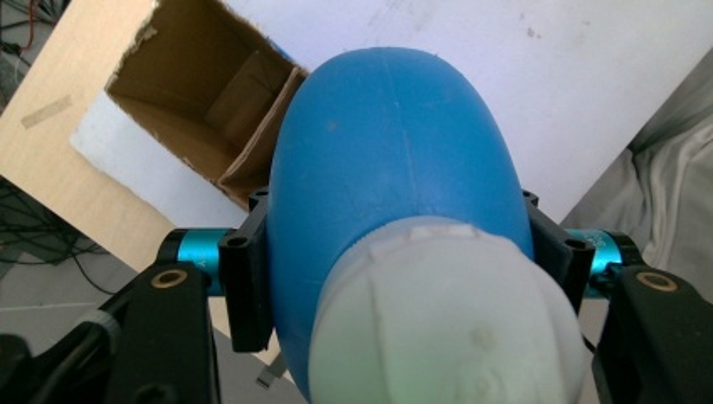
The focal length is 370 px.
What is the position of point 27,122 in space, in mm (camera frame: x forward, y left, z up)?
(412, 374, 91)

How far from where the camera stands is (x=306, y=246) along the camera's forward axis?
8.0 cm

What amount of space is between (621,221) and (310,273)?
22.82 inches

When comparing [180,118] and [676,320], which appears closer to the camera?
[676,320]

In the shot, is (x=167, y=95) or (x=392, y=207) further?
(x=167, y=95)

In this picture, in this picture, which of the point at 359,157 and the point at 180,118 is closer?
the point at 359,157

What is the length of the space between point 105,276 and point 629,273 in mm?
1227

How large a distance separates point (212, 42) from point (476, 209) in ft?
1.031

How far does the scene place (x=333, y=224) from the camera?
78mm

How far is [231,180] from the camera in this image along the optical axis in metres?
0.254

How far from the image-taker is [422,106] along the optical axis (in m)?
0.087

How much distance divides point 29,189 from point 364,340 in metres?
0.532

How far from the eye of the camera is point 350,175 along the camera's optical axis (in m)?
0.080

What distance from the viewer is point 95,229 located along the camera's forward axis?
0.428 m

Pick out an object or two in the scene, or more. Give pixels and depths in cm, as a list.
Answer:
- white cap [446,325]: 5.3 cm
- bottle [396,169]: 8.0 cm

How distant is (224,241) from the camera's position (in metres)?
0.084

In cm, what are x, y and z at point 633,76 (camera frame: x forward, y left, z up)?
(39.2, -30.0, 13.6)

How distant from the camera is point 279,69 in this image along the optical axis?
1.270 ft
